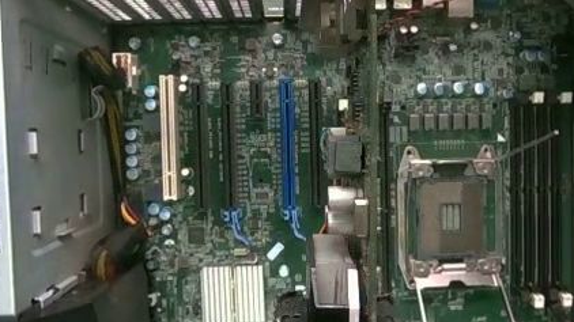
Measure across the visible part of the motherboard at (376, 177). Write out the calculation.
Physical size ≈ 31.7 cm
Edges: (129, 181), (571, 174)
Size in the image = √((571 − 129)² + (181 − 174)²) = 442 px
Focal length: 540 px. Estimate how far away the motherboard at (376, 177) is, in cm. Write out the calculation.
Distance from the camera = focal length × physical size ÷ size in the image = 540 × 31.7 ÷ 442 = 38.7 cm
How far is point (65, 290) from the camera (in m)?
0.28
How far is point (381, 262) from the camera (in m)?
0.38
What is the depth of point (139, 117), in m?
0.37
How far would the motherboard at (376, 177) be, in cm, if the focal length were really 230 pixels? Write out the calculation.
Distance from the camera = focal length × physical size ÷ size in the image = 230 × 31.7 ÷ 442 = 16.5 cm
